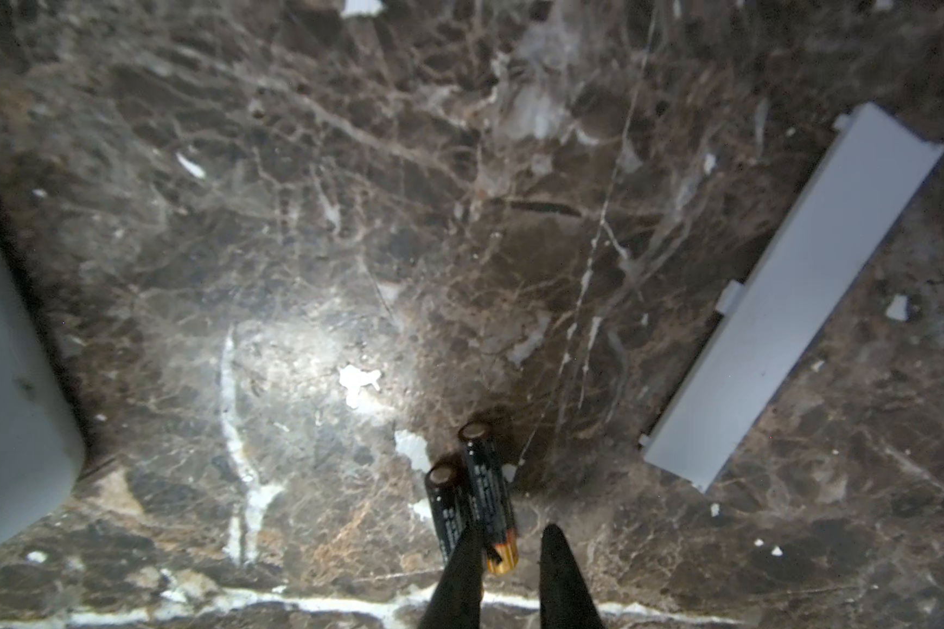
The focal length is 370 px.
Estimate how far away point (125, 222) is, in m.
0.085
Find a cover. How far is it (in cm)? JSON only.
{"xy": [793, 297], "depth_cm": 9.4}
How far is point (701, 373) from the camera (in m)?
0.099
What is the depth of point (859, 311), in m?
0.098
